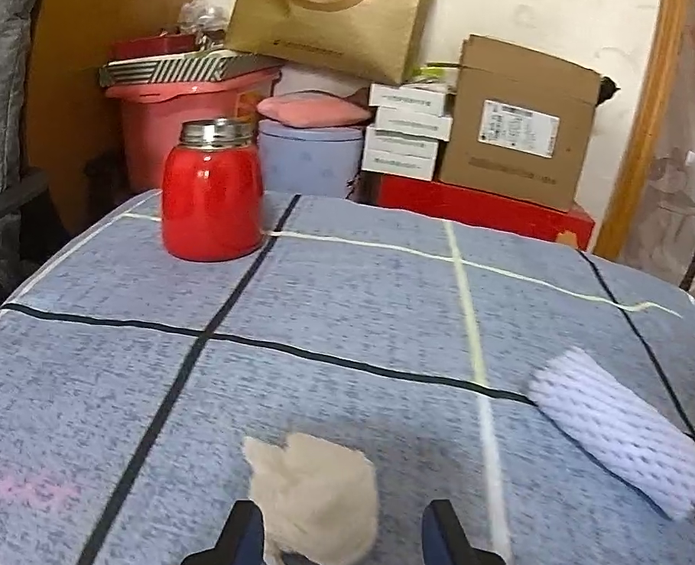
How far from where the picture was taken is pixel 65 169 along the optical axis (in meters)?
0.62

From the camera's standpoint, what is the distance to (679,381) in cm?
28.1

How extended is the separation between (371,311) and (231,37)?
0.63 metres

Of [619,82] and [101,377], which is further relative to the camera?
[619,82]

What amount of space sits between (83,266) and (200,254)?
0.09 m

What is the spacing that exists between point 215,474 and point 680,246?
1422 mm

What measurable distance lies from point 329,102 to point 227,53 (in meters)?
0.20

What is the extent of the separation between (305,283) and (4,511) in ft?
0.77

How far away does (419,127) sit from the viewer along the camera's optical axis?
0.73 m

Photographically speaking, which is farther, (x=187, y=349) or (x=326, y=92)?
(x=326, y=92)

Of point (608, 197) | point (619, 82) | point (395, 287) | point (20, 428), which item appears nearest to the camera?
point (20, 428)

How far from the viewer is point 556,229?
2.564 feet

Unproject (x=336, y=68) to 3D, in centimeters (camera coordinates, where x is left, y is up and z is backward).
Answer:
(1.7, 35.4, -71.4)

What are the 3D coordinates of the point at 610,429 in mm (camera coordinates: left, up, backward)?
(-129, -65, -195)

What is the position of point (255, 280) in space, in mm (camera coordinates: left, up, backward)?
(63, 2, -320)

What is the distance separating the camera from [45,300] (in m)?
0.27

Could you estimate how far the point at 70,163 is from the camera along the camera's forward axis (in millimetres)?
626

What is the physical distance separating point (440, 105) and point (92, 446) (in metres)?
0.69

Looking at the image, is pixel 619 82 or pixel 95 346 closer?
pixel 95 346

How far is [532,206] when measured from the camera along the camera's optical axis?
76.6cm

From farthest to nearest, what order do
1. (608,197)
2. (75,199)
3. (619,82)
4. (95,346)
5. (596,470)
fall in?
(608,197)
(619,82)
(75,199)
(95,346)
(596,470)

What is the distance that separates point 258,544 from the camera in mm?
95

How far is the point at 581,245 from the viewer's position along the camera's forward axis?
0.79m
